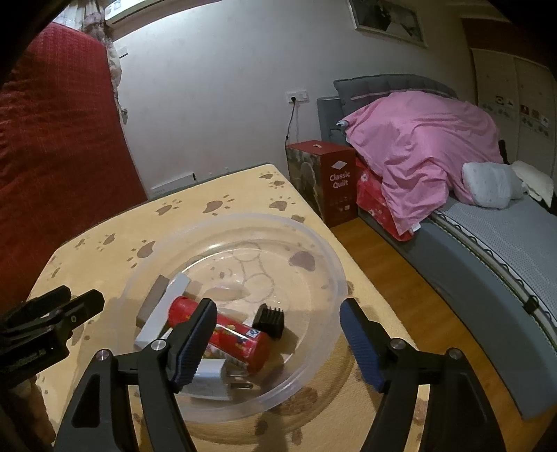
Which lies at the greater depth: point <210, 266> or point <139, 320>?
point <210, 266>
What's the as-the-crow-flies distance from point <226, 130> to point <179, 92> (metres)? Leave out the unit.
0.502
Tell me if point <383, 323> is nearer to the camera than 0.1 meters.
No.
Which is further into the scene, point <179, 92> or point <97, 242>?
point <179, 92>
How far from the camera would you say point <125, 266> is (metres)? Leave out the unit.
0.277
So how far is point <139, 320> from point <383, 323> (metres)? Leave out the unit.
0.225
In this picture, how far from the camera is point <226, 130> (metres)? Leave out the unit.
1.435
